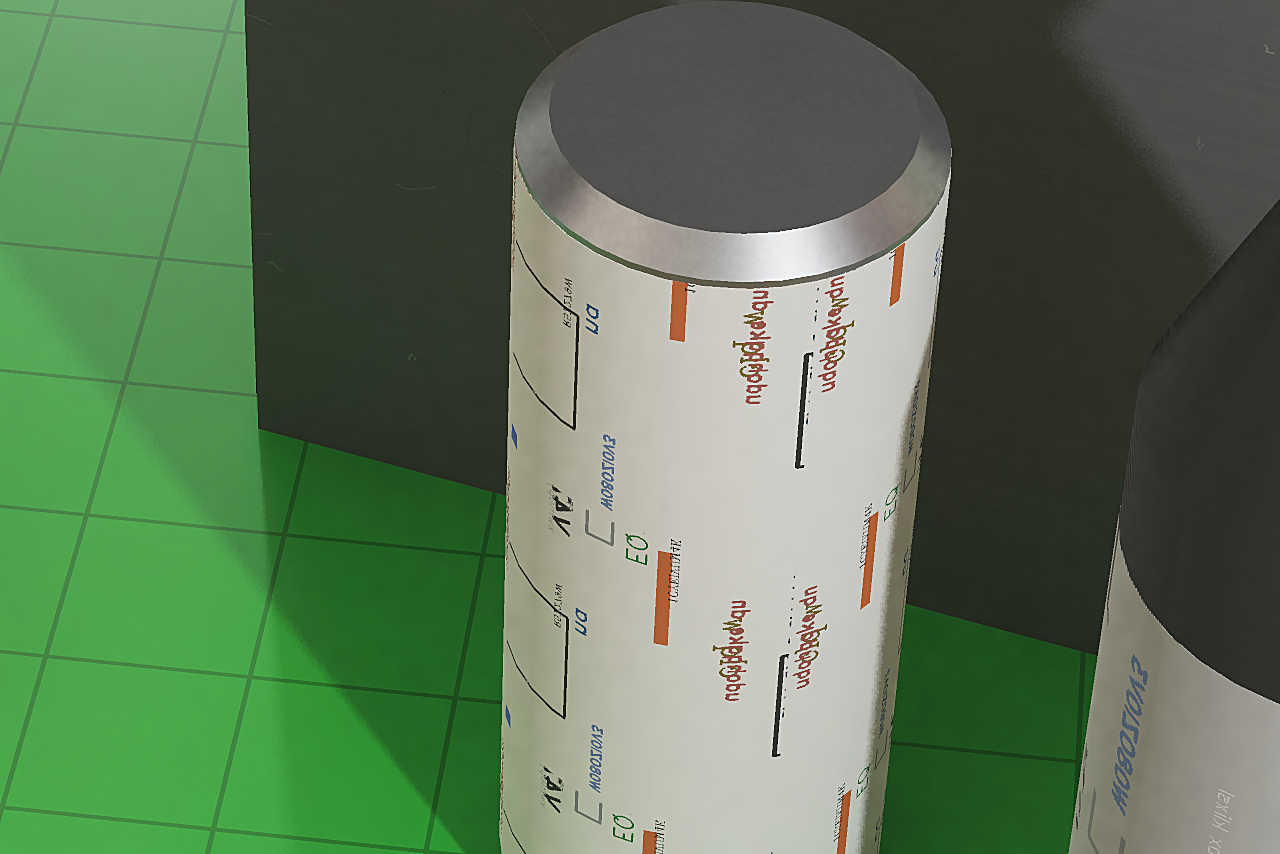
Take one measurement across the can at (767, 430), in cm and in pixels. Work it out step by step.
Actual size ≈ 5.2 cm
Opposite edges: (508, 425), (922, 433)
Apparent size = √((922 - 508)² + (433 - 425)²) = 414 px
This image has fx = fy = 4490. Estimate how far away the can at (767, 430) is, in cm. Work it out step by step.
Depth = focal length × actual size / apparent size = 4490 × 5.2 / 414 = 56.4 cm
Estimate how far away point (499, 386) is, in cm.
67.1
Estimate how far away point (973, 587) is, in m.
0.664
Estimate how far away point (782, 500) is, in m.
0.550
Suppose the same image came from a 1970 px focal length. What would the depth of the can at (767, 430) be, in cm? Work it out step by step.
Depth = focal length × actual size / apparent size = 1970 × 5.2 / 414 = 24.7 cm
